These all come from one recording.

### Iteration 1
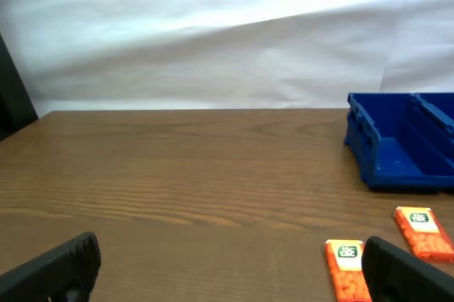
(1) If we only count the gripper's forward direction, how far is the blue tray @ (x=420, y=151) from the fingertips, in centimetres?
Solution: Looks like 29.6 centimetres.

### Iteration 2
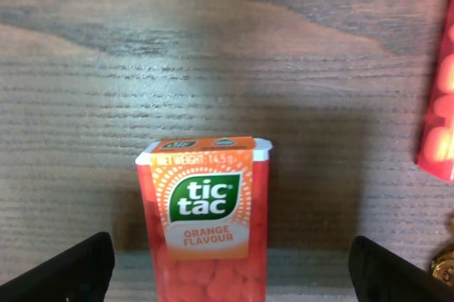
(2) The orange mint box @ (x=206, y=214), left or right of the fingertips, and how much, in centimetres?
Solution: Best guess: 0.5 centimetres left.

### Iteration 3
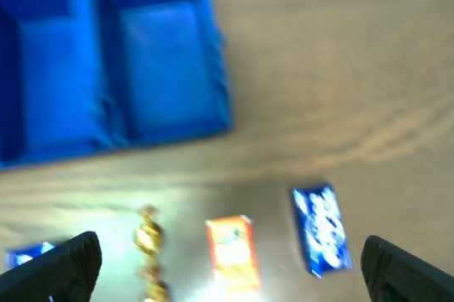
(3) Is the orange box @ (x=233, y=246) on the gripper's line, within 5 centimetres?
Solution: No.

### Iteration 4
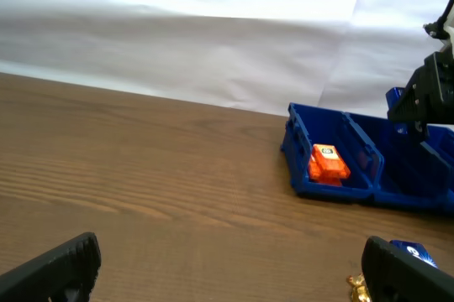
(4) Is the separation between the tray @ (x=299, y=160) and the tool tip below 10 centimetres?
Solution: No.

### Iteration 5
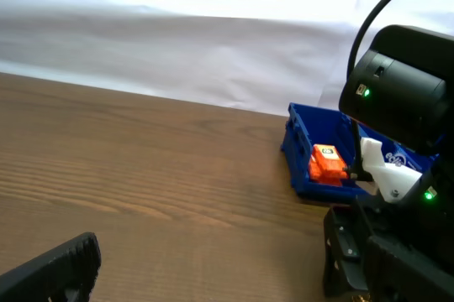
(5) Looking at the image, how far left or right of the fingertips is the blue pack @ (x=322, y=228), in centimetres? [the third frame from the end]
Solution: Probably 8.0 centimetres right.
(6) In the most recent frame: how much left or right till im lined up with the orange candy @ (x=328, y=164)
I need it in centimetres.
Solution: Approximately 13.0 centimetres right.
